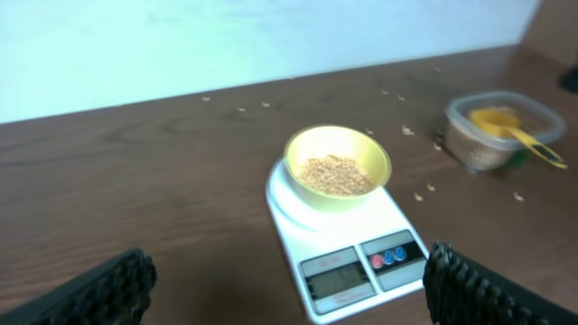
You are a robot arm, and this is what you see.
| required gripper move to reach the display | Right by 0.040 metres, down by 0.170 metres and forward by 0.144 metres |
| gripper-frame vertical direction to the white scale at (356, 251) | Down |
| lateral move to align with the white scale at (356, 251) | Right by 0.072 metres |
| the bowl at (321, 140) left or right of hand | Right |
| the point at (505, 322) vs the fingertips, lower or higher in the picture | Lower |
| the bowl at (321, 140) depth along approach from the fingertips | 0.289 metres |
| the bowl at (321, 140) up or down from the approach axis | Down |
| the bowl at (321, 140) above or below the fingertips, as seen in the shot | Above |
